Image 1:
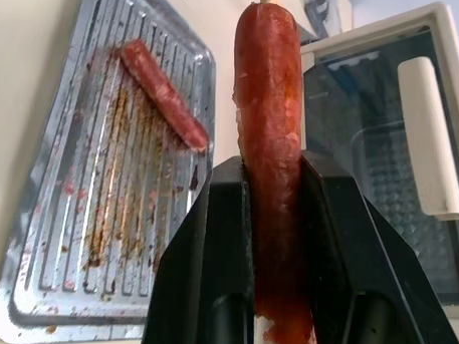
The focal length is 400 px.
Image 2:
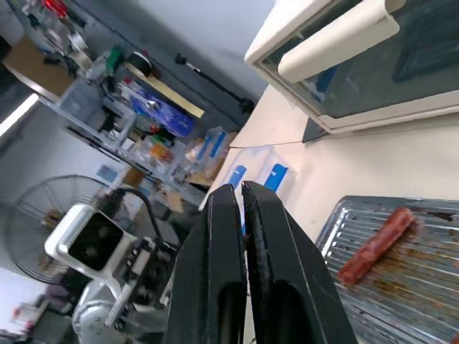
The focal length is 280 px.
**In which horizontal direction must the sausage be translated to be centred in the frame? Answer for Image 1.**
right

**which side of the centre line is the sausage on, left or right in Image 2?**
right

